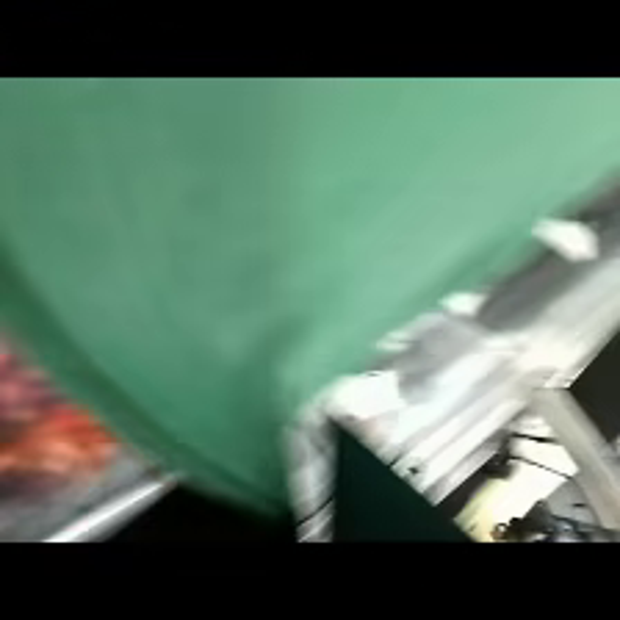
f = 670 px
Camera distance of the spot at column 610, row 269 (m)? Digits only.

0.424

